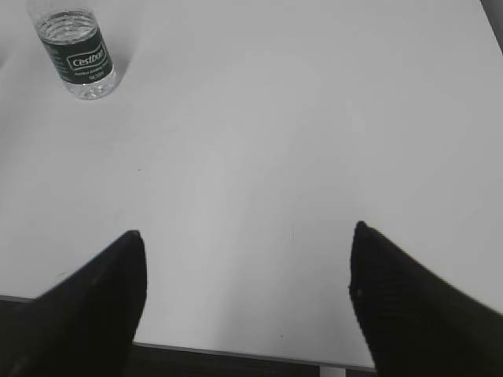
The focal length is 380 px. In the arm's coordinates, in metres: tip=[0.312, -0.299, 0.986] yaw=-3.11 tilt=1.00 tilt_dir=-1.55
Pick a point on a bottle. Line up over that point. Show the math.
Bottle: pixel (79, 53)
Where the gripper would land: (242, 359)
Gap right in the picture ≈ -0.167 m
Gap up in the picture ≈ 0.283 m
Picture right, in the arm's axes = (cos(yaw), sin(yaw)) = (cos(-3.11), sin(-3.11)) = (-1.000, -0.032)
Picture up, in the arm's axes = (-sin(yaw), cos(yaw)) = (0.032, -1.000)
Move = gap right · picture right + gap up · picture up = -0.167 · (-1.000, -0.032) + 0.283 · (0.032, -1.000) = (0.176, -0.278) m
Target = tip + move = (0.312, -0.299) + (0.176, -0.278) = (0.488, -0.577) m
Distance to move = √(0.176² + (-0.278)²) = 0.329 m
Lined up to begin with (within 0.02 m)? 0.329 ≥ 0.02, so no
